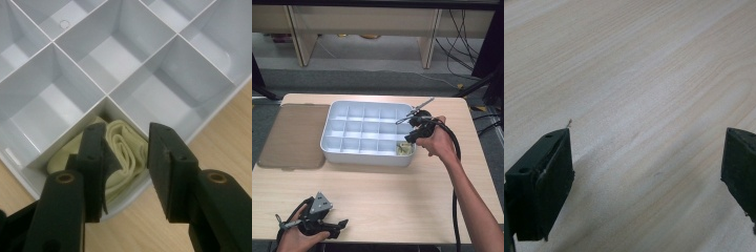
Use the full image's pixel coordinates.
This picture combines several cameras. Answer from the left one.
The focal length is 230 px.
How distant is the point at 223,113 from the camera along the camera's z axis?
0.236 metres

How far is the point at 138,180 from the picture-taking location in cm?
14.9

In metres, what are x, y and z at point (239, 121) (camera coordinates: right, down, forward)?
(0.111, -0.005, 0.236)

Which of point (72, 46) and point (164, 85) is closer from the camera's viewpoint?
point (72, 46)

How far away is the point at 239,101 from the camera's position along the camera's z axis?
0.241 metres

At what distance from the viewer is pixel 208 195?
0.063 m

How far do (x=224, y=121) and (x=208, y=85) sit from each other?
51 millimetres

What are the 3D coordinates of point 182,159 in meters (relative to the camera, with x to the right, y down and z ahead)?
(0.018, 0.011, 0.077)

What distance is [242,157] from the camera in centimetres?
22.8

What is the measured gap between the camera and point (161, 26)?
19.3cm

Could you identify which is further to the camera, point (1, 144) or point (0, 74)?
point (0, 74)

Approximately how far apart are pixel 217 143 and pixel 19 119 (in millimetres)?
191

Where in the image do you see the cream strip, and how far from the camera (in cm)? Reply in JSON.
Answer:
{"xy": [125, 152], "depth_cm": 16.3}

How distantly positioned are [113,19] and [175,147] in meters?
0.177

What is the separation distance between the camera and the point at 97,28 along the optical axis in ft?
0.684

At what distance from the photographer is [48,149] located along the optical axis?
15.7cm

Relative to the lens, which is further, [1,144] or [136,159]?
[136,159]

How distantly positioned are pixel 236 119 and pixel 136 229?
0.474 ft
